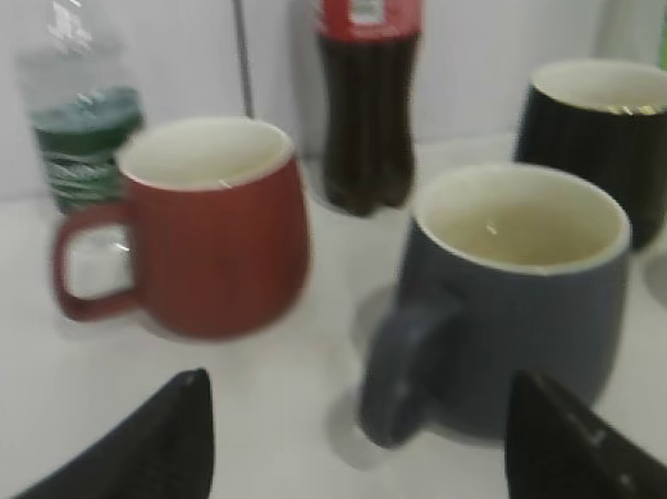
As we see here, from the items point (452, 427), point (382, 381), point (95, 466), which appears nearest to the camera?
point (95, 466)

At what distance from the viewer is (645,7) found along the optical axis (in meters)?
0.49

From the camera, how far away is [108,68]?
0.34 meters

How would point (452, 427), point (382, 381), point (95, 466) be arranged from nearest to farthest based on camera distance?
point (95, 466)
point (382, 381)
point (452, 427)

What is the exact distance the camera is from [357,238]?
1.251 ft

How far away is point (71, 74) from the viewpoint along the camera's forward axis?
333mm

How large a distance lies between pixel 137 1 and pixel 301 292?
0.23 meters

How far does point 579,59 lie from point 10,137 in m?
0.42

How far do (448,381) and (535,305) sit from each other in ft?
0.16

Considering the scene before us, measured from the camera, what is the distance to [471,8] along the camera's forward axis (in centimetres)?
45.6

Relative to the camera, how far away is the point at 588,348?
0.749 ft

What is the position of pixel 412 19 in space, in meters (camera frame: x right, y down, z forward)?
(0.044, -0.126, 0.345)

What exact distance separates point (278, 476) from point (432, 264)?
9.8 cm

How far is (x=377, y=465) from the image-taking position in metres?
0.24

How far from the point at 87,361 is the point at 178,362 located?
4.3 centimetres

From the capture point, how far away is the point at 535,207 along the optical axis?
0.895 feet

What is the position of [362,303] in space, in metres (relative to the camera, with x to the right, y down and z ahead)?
(0.015, 0.028, 0.327)

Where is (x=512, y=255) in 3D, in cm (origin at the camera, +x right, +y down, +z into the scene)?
(7.9, 0.3, 27.7)

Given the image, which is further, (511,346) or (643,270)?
(643,270)

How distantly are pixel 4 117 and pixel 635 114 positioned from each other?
383 millimetres

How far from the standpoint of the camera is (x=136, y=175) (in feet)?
0.95

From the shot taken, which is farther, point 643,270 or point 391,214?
point 391,214

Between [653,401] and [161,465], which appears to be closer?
[161,465]
